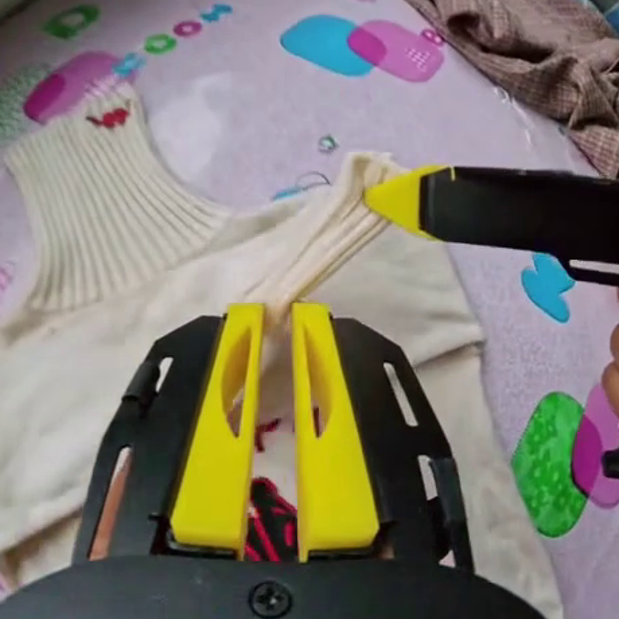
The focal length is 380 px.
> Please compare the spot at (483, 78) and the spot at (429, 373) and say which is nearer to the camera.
the spot at (429, 373)
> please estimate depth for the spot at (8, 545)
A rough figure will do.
approximately 18 cm
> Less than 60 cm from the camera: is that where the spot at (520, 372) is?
yes
